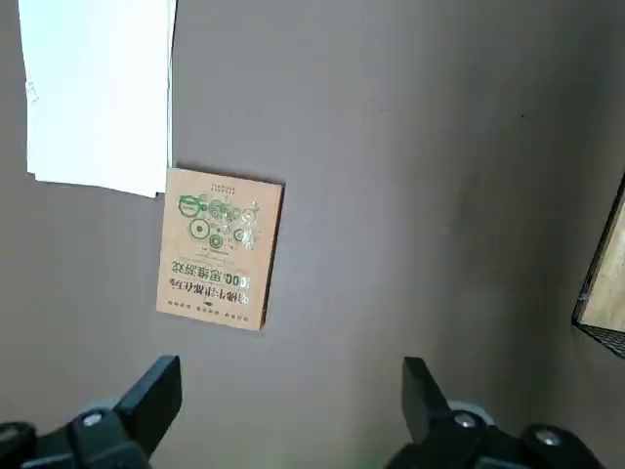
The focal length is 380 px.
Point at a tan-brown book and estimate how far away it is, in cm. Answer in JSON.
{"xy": [220, 219], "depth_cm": 56.7}
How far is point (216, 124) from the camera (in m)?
0.55
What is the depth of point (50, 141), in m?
0.58
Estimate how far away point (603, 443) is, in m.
0.60
